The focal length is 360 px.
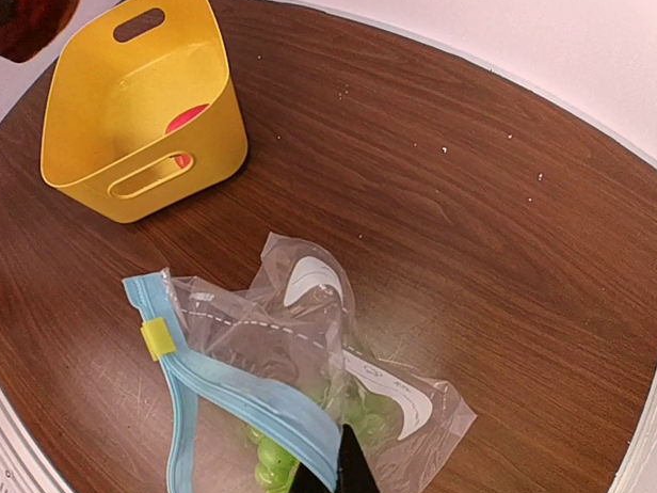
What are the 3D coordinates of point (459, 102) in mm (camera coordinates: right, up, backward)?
(155, 170, -387)

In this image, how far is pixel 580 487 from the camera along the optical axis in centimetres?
22.9

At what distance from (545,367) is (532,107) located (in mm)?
308

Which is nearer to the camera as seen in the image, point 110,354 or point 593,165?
point 110,354

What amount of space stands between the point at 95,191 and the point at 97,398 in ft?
0.686

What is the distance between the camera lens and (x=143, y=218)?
1.202 feet

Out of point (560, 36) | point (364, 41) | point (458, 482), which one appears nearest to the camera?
point (458, 482)

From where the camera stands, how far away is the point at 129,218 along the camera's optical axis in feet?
1.125

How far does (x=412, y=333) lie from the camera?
301 mm

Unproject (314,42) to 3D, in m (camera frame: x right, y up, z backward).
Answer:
(-0.020, 0.282, -0.447)

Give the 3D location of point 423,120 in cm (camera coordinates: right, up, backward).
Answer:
(10.7, 14.2, -38.1)

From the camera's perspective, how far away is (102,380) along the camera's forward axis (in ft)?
0.999

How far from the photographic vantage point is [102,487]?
26.3 cm

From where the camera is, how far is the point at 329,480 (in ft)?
0.214

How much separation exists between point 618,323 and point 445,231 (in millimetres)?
212

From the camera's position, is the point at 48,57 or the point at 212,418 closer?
the point at 212,418

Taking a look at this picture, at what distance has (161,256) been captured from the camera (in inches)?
13.70

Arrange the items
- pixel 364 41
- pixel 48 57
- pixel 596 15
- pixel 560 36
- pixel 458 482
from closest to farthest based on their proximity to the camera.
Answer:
pixel 458 482, pixel 596 15, pixel 560 36, pixel 364 41, pixel 48 57

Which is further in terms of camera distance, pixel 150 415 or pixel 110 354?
pixel 110 354

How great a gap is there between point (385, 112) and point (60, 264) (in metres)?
0.429

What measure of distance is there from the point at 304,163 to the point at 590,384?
366mm

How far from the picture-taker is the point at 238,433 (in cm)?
27.8

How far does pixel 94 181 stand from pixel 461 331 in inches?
13.47
